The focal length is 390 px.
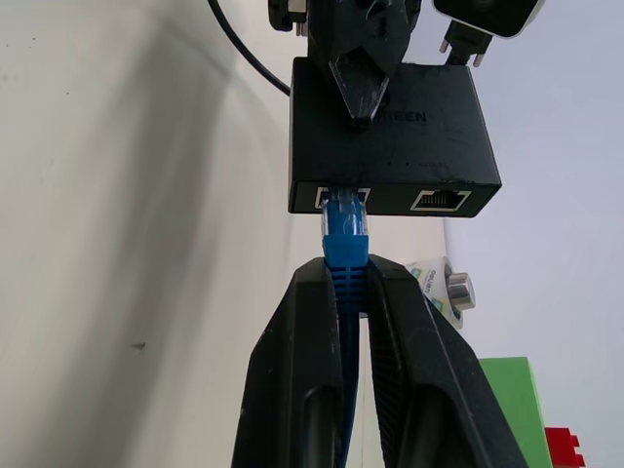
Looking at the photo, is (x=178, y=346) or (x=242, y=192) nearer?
(x=178, y=346)

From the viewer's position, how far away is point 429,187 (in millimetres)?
102

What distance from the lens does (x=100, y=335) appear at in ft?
0.501

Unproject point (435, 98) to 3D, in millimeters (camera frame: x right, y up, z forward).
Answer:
(39, 41, 115)

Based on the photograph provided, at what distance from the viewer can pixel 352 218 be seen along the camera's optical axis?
0.319 feet

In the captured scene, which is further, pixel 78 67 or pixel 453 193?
pixel 78 67

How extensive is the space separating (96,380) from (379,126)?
0.140m

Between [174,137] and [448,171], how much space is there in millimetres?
162

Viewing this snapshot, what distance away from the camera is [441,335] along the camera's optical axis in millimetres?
68

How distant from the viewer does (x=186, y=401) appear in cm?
18.1

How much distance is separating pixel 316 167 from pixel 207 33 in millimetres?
214

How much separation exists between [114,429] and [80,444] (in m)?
0.013

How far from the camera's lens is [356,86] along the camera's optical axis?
0.107 m

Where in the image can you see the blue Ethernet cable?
(343, 240)

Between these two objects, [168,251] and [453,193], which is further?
[168,251]

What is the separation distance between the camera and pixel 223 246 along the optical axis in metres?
0.229

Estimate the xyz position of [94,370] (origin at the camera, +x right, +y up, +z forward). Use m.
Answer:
(-0.083, -0.053, 0.148)

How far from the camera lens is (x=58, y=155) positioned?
153 millimetres
